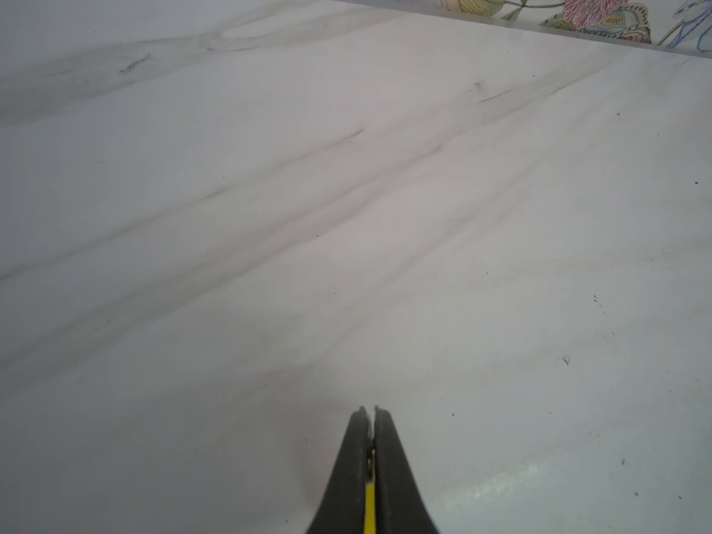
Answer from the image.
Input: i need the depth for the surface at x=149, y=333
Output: Estimated at 13.4 cm.
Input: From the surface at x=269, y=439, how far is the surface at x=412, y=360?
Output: Looks like 7.2 cm.
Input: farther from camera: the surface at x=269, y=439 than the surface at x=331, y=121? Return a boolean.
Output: False
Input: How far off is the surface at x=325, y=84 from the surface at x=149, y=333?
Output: I'd say 17.4 cm.
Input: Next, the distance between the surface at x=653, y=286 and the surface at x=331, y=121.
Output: I'd say 24.9 cm.
